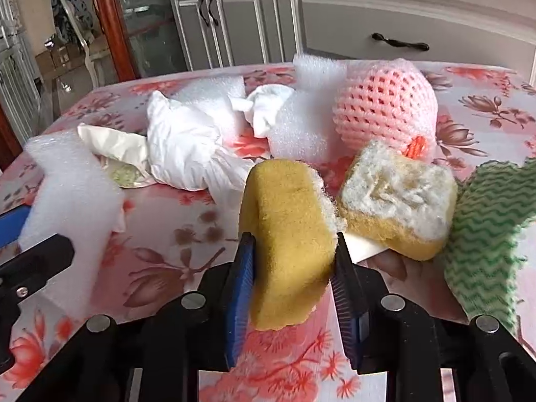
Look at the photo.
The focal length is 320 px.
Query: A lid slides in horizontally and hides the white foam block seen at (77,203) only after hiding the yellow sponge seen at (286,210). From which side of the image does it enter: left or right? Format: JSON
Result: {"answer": "right"}
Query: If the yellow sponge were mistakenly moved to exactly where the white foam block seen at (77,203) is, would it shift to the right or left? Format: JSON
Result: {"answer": "left"}
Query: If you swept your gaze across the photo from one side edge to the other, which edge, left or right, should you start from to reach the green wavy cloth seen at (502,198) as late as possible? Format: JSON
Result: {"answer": "left"}
